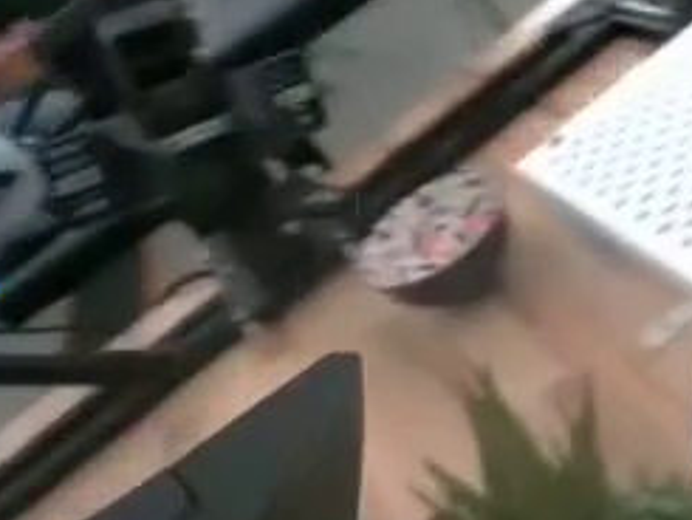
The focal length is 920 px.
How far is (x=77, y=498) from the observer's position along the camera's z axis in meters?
0.79

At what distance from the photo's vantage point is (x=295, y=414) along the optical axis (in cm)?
8.8

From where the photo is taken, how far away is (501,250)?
0.61 m

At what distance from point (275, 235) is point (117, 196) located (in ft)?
0.75

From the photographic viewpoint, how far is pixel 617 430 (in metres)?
0.47

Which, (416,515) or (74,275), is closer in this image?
(416,515)

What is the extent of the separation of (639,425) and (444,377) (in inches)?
6.23

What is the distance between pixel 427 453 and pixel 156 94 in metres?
0.28

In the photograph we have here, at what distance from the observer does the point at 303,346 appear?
73.9cm

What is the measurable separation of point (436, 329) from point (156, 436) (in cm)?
27.7

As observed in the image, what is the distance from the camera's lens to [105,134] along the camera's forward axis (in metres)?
0.57

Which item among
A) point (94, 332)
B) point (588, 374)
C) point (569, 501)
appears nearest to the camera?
point (569, 501)

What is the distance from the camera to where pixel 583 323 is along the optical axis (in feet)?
1.80

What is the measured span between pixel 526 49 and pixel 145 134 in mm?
438

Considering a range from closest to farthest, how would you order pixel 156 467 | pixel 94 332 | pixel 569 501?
pixel 569 501 < pixel 156 467 < pixel 94 332

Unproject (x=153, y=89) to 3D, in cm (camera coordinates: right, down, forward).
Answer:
(-12.2, -11.1, 60.5)

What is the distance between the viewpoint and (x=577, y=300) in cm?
56.7

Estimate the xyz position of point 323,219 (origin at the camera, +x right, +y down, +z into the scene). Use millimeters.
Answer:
(-17, -36, 814)

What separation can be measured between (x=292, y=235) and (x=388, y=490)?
0.31m

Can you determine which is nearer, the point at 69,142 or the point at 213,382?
the point at 69,142

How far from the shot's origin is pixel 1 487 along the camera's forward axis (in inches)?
33.54

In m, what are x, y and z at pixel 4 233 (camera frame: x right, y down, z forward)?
(-0.426, -0.035, 1.206)
